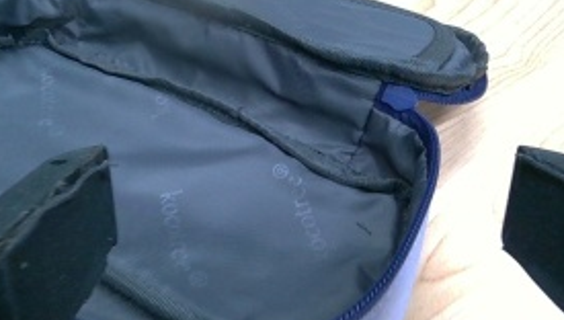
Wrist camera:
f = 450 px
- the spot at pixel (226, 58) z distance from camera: 193 millimeters
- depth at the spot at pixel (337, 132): 189 millimeters
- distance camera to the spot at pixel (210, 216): 172 millimeters
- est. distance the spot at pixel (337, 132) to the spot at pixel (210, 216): 63 millimeters
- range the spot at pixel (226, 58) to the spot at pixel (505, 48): 170 millimeters
